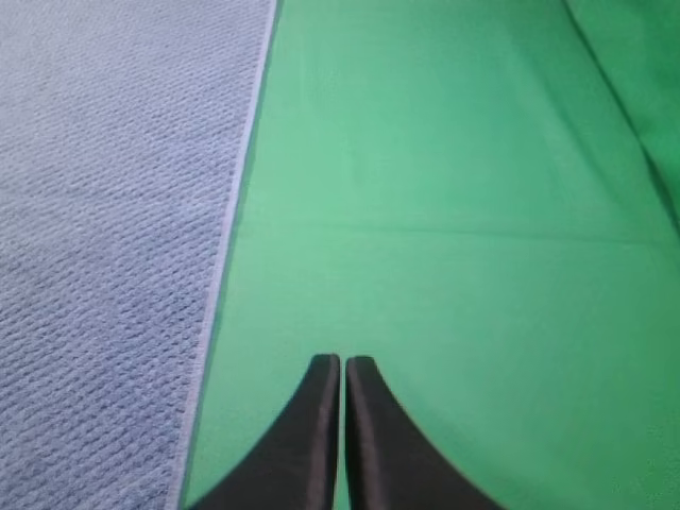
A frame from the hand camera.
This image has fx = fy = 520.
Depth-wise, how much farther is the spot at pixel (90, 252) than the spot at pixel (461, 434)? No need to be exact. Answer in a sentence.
The additional distance from the camera to the spot at pixel (90, 252), beyond the spot at pixel (461, 434), is 5 cm.

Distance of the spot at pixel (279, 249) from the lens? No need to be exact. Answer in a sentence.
The spot at pixel (279, 249) appears at a camera distance of 40 cm.

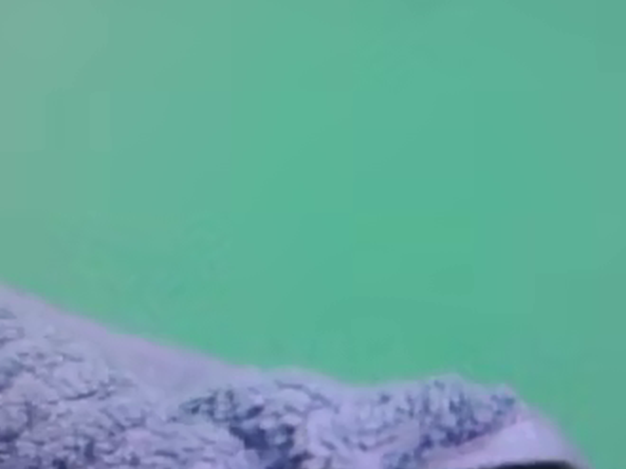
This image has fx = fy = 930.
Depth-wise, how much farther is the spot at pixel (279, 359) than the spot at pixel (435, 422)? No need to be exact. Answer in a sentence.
The additional distance from the camera to the spot at pixel (279, 359), beyond the spot at pixel (435, 422), is 4 cm.

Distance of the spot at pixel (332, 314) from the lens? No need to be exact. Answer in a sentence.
The spot at pixel (332, 314) appears at a camera distance of 21 cm.

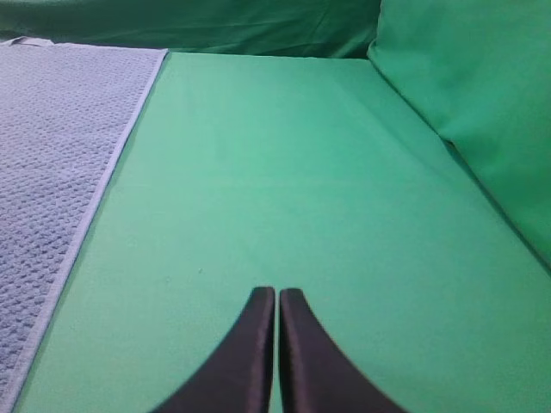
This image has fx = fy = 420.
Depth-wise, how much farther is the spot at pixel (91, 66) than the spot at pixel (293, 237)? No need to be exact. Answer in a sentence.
The additional distance from the camera to the spot at pixel (91, 66), beyond the spot at pixel (293, 237), is 25 cm.

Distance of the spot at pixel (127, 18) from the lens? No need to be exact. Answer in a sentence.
The spot at pixel (127, 18) appears at a camera distance of 66 cm.

